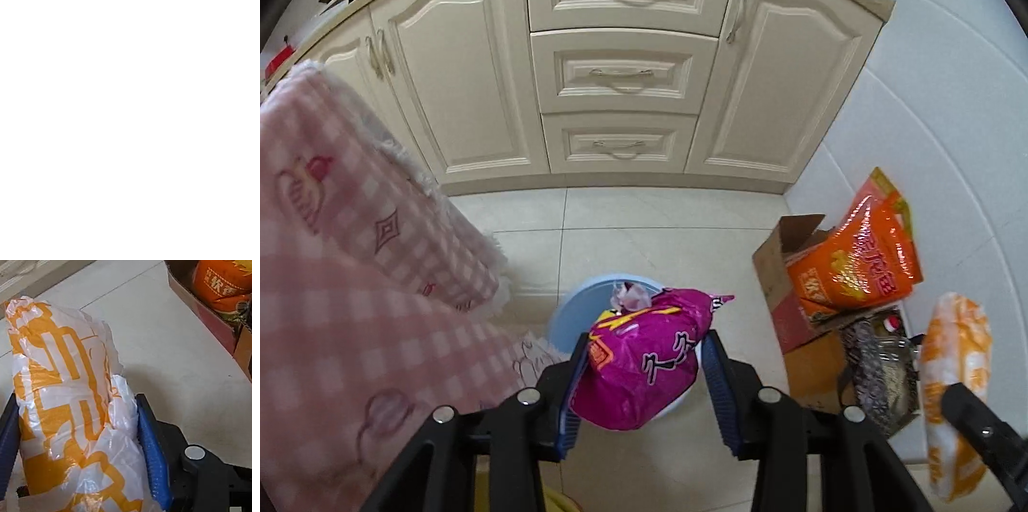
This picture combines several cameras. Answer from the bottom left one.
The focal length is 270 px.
So how far away from us is the spot at (1,466) in this picture? A rough figure will do.
=> 8 cm
Measured from the camera, is the orange-and-white plastic bag at (64,369) farther than the spot at (58,289)?
=> No
Can you tell how far the spot at (79,417) is from the camera? A rough figure will do.
=> 10 cm
What distance is the spot at (8,279) from the camera at? A rough figure will do.
=> 81 cm
how far away is the orange-and-white plastic bag at (64,369) from the spot at (8,279)
A rough figure will do.
=> 87 cm
